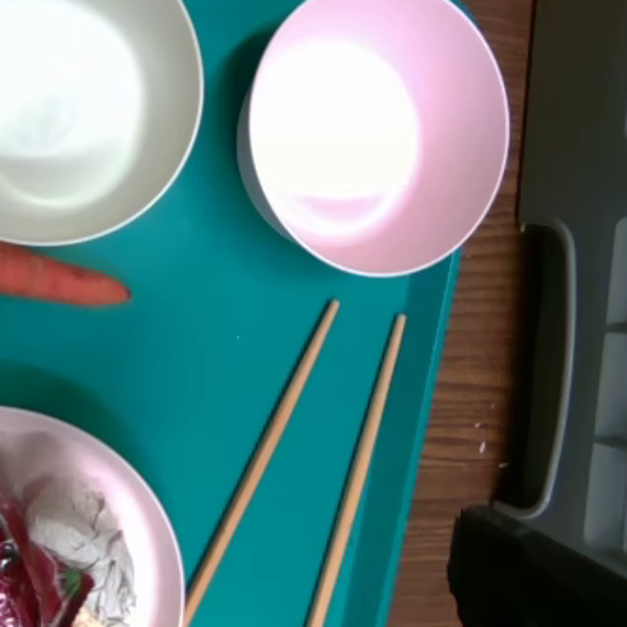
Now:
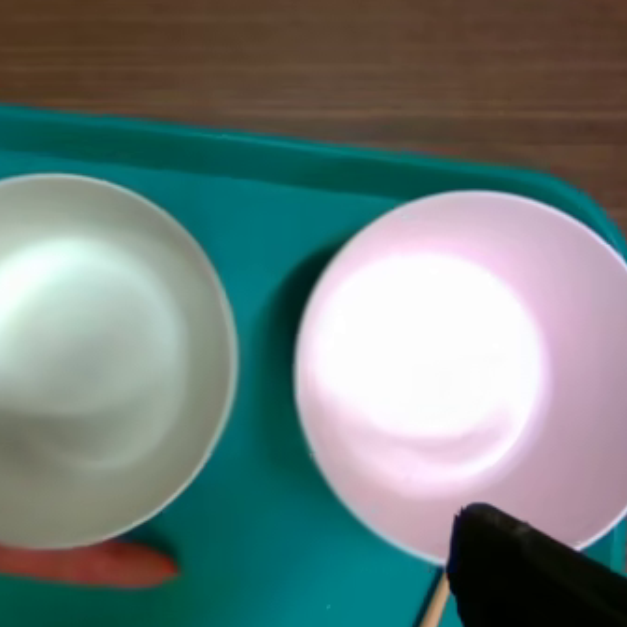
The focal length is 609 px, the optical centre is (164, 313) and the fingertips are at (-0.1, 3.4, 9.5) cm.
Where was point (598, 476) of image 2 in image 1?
[449, 219]
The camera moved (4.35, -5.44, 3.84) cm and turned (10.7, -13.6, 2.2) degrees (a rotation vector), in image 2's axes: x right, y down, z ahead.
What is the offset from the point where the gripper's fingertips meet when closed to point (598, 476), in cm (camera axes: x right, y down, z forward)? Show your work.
In image 1: (449, 219)
Lens distortion: small
With the camera's turn undone = (449, 219) rotated by (-10.7, 13.6, -2.2) degrees = (643, 313)
Shift in y = 313 - 476 = -163 px
Pixels from centre = 313 - 313 = 0 px
Depth = (focal length · move down - pixels from centre · move ahead) / shift = (609 · (-5.44) - 0 · 3.84) / (-163) = (-3312.96 - 0) / (-163) = -3312.96 / (-163) = 20.3 cm
Right of the camera ≈ 14.7 cm
Down from the camera ≈ 5.5 cm
Offset = (right, down, depth) - fingertips = (14.7, 5.5, 20.3) - (-0.1, 3.4, 9.5) = (14.8, 2.1, 10.8) cm
Between the fingers? no
